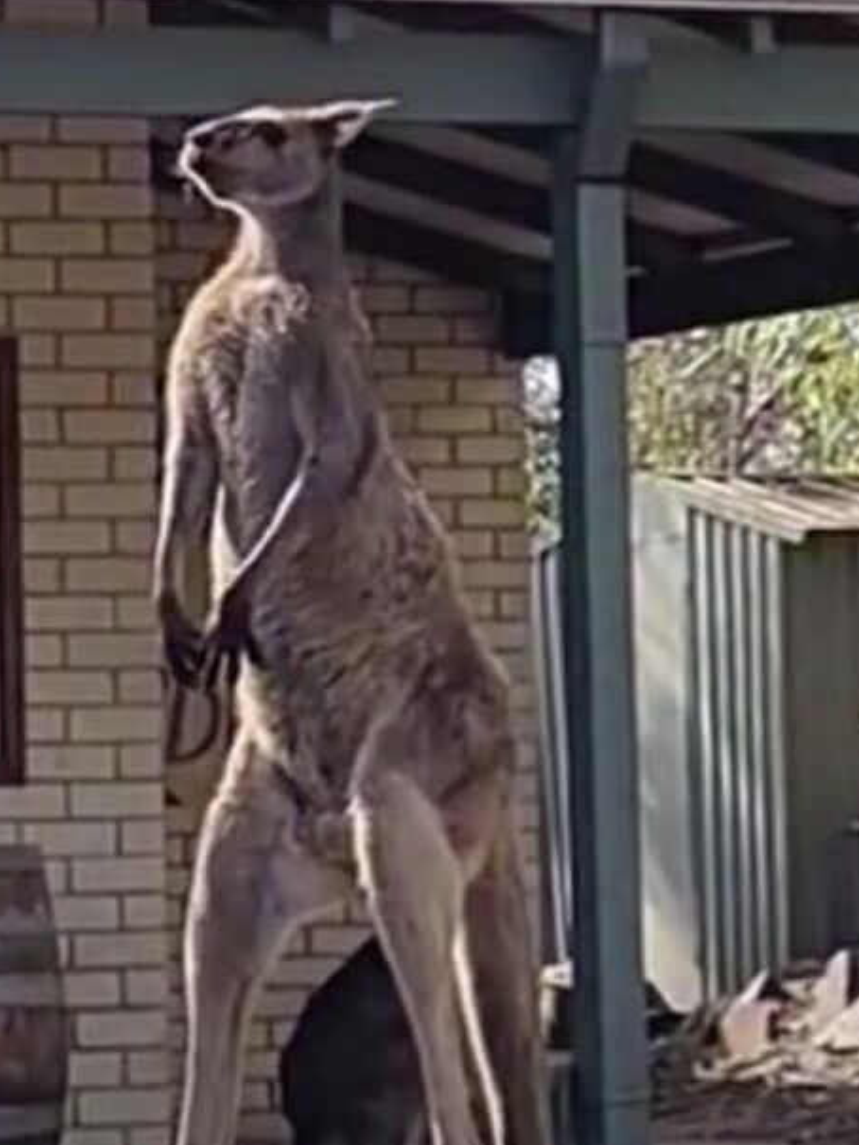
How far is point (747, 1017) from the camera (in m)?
19.891
